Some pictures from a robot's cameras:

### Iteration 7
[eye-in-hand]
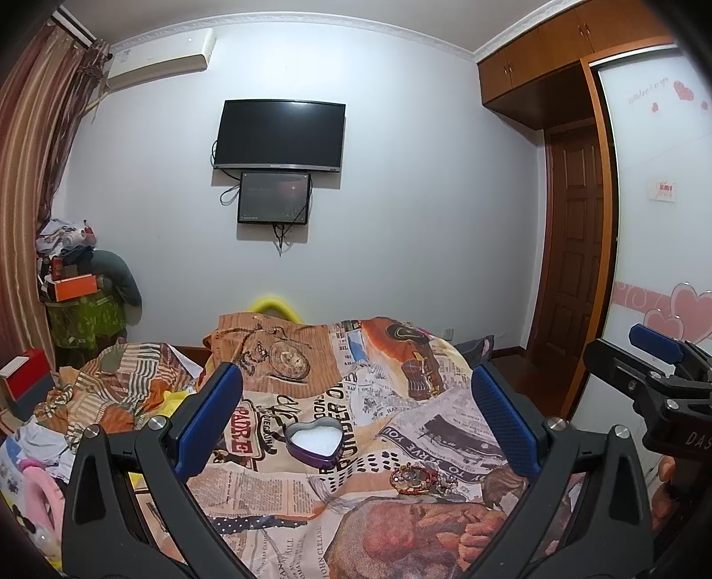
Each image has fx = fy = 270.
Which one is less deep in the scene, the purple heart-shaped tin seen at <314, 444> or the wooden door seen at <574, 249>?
The purple heart-shaped tin
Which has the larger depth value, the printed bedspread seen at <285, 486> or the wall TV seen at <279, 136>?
The wall TV
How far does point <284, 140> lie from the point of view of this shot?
1.33 m

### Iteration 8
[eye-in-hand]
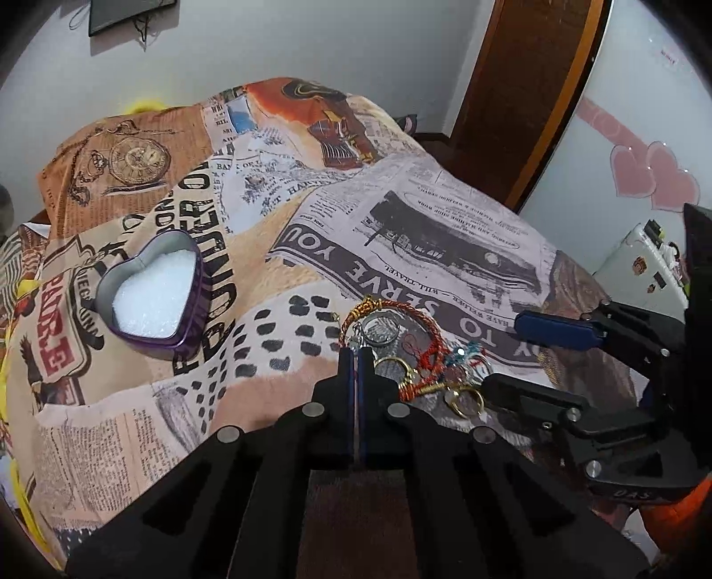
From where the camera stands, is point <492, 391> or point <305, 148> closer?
Point <492, 391>
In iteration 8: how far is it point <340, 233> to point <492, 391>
0.15 m
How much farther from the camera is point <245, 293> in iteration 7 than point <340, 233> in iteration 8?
1.32 m
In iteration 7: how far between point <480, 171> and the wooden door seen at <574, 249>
0.94 m
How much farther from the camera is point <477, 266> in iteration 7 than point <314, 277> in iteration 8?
1.68 m
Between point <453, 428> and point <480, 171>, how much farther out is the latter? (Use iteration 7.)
1.28 m
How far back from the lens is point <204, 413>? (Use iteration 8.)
0.13 m
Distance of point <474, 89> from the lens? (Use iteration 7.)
1.58 m
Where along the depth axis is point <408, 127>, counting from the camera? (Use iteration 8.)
1.35 m
